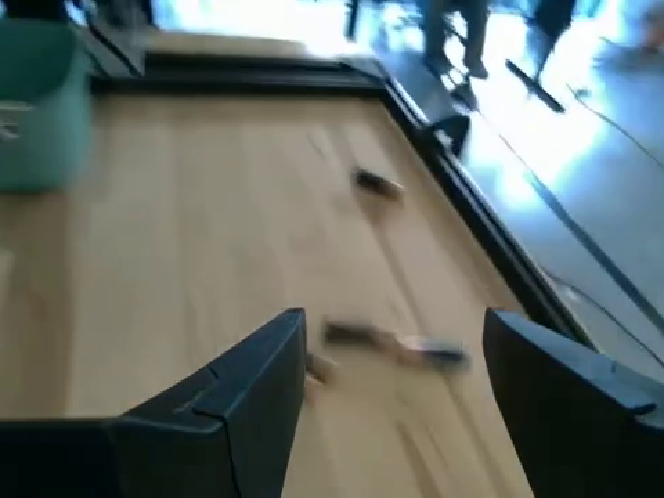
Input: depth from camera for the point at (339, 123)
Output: I'd estimate 51.0 centimetres.
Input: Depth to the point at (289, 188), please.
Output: Somewhere near 41.4 centimetres.
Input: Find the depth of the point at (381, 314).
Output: Roughly 32.8 centimetres from the viewpoint.
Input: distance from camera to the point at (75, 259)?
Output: About 32.1 centimetres from the camera.
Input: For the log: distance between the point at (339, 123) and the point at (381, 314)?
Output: Close to 26.5 centimetres.
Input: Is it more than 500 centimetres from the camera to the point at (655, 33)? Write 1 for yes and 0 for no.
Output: 0
